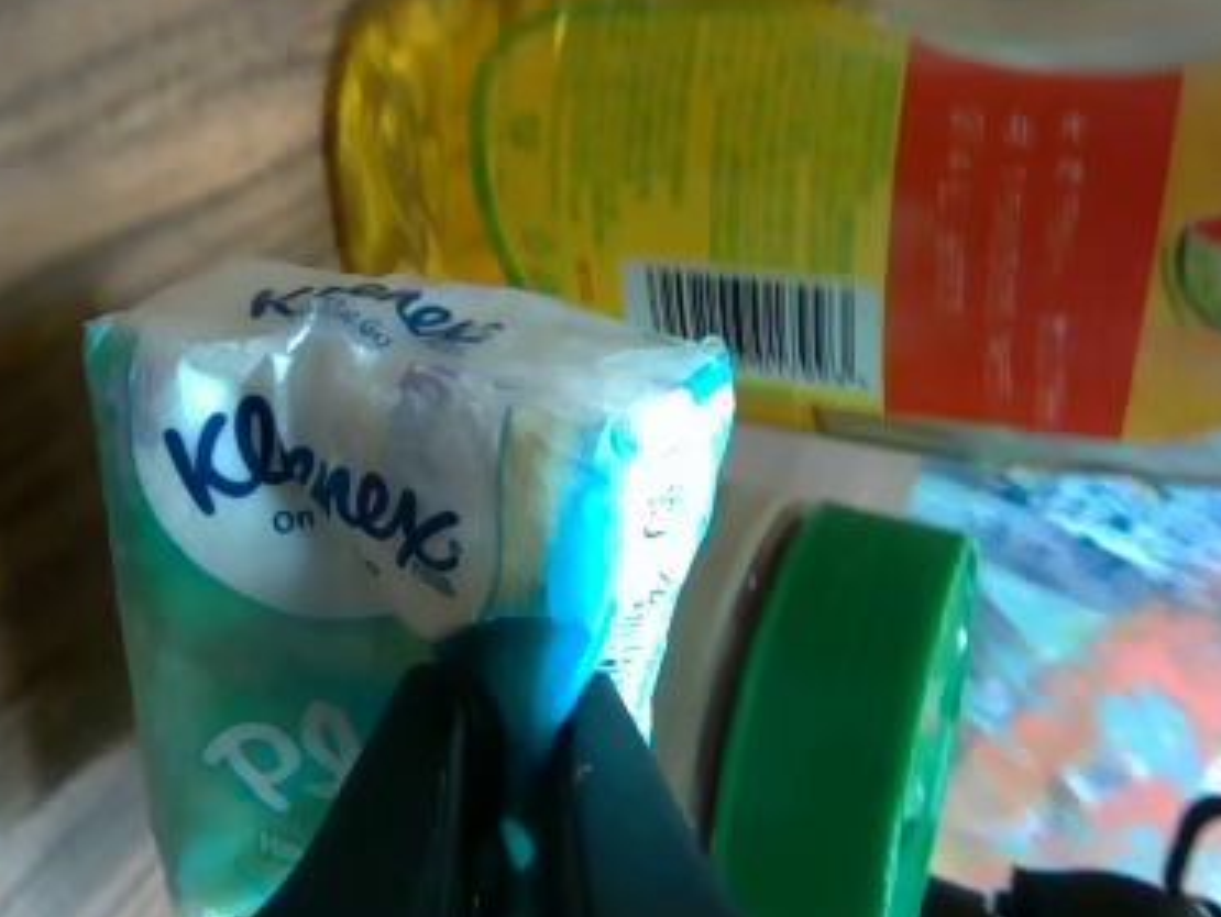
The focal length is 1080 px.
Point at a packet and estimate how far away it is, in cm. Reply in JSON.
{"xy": [414, 453], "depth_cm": 8.2}
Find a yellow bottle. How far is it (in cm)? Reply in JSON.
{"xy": [1103, 219], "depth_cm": 10.5}
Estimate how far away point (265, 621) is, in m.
0.09
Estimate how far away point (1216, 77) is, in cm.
10.0
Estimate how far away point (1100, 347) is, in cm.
11.0
